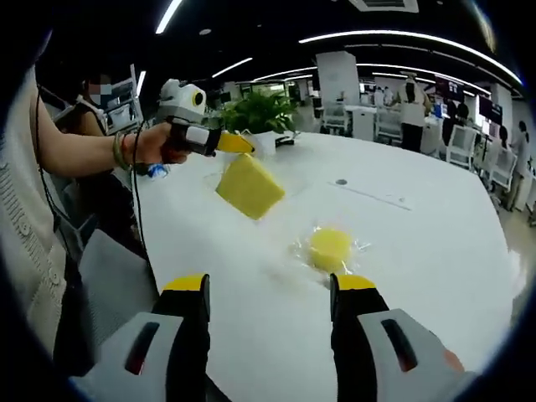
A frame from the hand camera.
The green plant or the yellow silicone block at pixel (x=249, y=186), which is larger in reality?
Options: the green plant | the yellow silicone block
the green plant
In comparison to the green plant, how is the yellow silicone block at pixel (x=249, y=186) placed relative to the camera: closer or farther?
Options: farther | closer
closer
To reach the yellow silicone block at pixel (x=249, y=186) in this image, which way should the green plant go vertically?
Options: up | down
down
